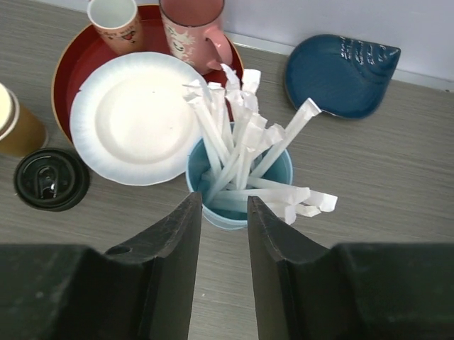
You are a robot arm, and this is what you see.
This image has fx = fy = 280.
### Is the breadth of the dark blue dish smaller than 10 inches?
yep

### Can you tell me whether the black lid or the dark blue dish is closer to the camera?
the black lid

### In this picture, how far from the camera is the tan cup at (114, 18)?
16.1 inches

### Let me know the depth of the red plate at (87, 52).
18.5 inches

